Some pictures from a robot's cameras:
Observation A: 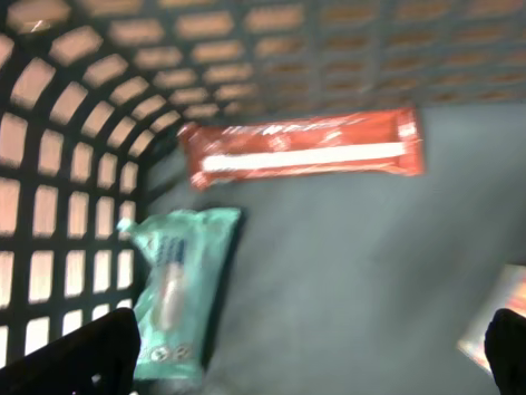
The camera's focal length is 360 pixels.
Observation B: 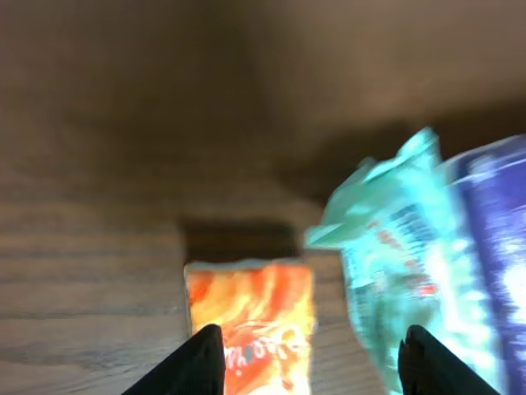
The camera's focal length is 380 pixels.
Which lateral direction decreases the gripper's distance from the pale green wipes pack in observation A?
left
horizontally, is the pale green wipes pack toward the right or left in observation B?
right
